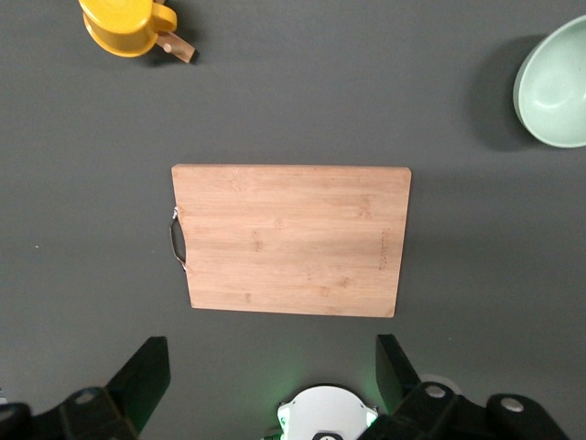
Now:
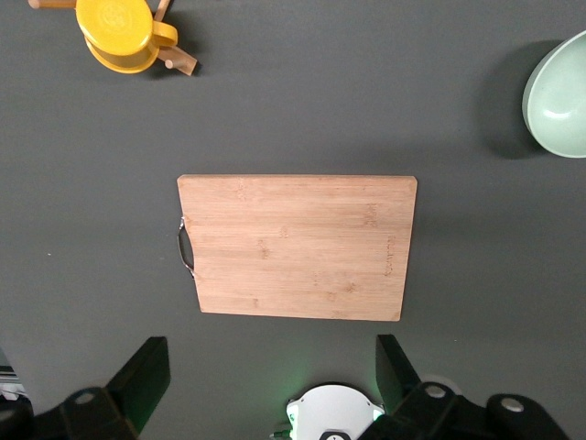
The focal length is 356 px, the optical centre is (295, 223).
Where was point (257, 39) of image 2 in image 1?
[255, 29]
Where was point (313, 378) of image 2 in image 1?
[305, 379]
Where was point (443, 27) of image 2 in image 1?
[436, 19]
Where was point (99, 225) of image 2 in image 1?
[90, 215]
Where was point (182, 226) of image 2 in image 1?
[175, 217]
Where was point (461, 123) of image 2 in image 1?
[454, 114]
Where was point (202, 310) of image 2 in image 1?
[193, 305]
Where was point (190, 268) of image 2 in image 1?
[182, 261]
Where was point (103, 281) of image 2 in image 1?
[91, 275]
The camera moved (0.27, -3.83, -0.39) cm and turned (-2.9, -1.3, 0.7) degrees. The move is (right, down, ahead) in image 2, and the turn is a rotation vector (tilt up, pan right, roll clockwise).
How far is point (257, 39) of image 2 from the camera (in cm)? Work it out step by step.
Same point in image 1: (255, 29)
Lens distortion: small
Without the rotation = (255, 29) rotated by (2.9, 1.3, -0.7) degrees = (260, 6)
Parallax in y = 6 - 39 = -33 px
Pixels from centre = 6 - 223 = -217 px
Depth = (focal length · move down - pixels from centre · move ahead) / parallax = (356 · (-3.83) - (-217) · (-0.39)) / (-33) = (-1363.48 - 84.63) / (-33) = -1448.11 / (-33) = 43.9 cm
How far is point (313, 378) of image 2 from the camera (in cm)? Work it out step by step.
Same point in image 1: (305, 379)
Lens distortion: small
Without the rotation = (305, 379) rotated by (2.9, 1.3, -0.7) degrees = (315, 358)
Parallax in y = 358 - 378 = -20 px
Pixels from centre = 358 - 223 = 135 px
Depth = (focal length · move down - pixels from centre · move ahead) / parallax = (356 · (-3.83) - 135 · (-0.39)) / (-20) = (-1363.48 - (-52.65)) / (-20) = -1310.83 / (-20) = 65.5 cm
